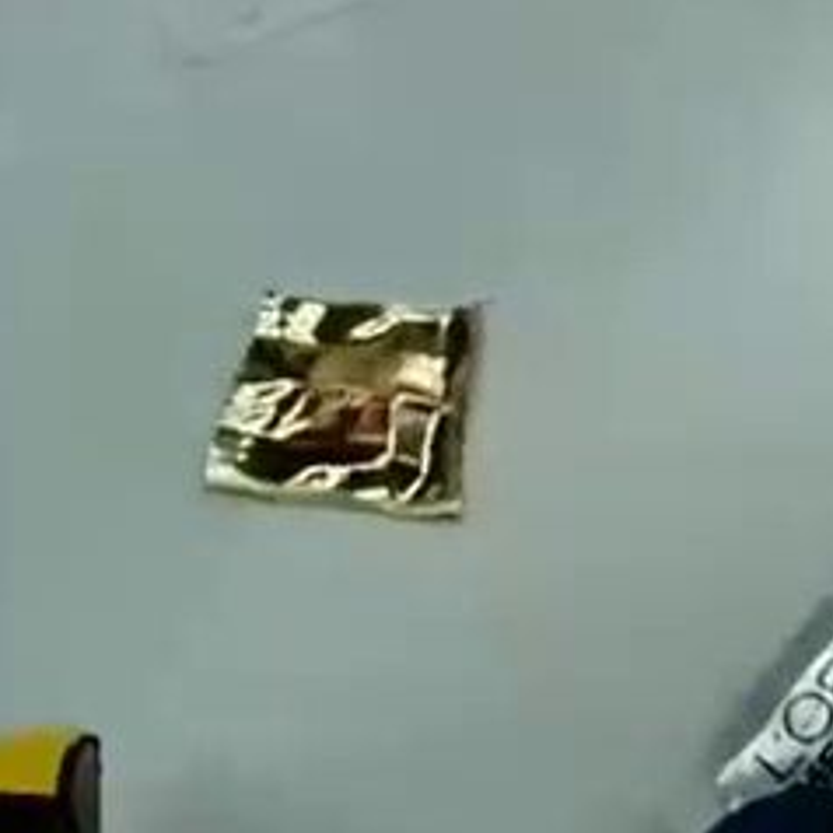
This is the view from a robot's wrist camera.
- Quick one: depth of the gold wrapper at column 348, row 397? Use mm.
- 193 mm.
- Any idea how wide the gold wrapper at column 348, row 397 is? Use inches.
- 2.5 in.
